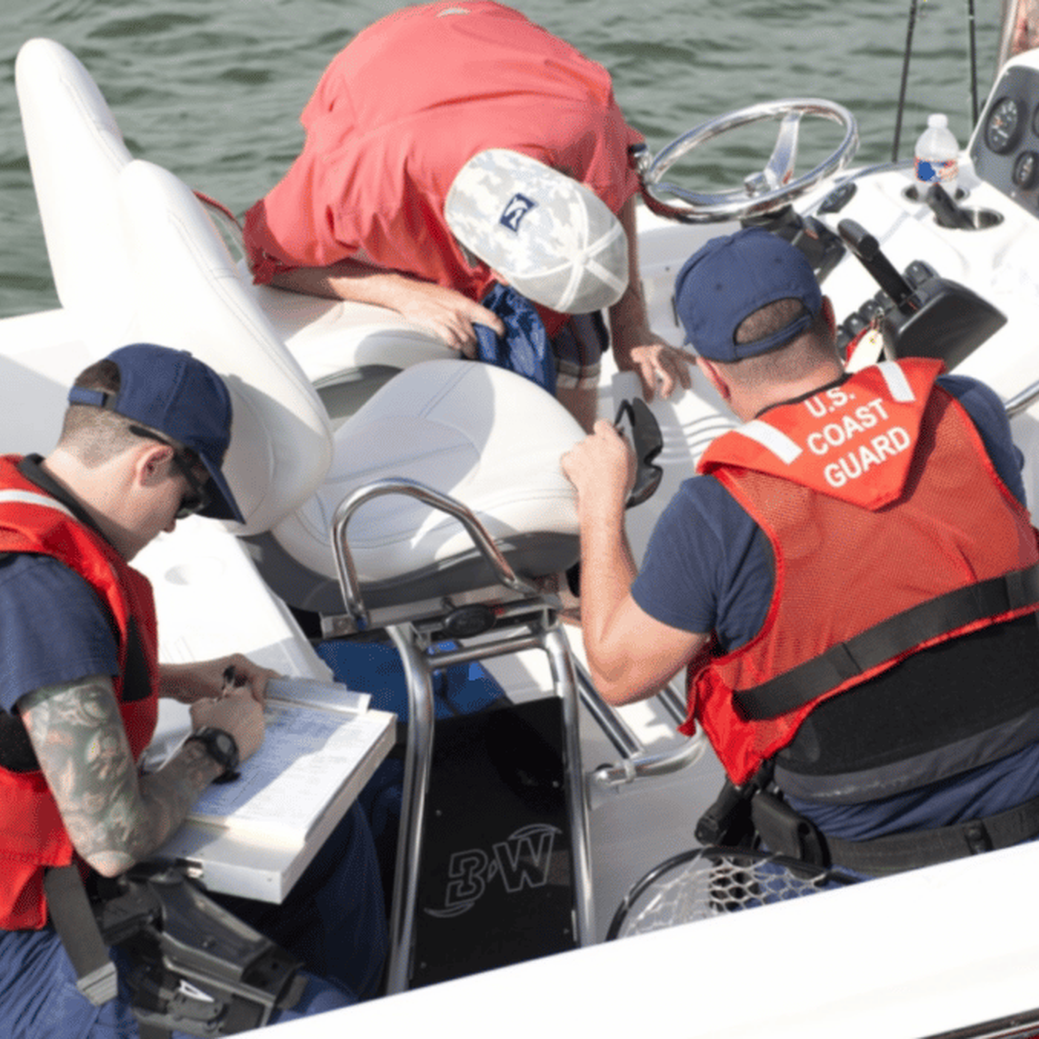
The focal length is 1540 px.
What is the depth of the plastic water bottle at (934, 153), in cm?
326.0
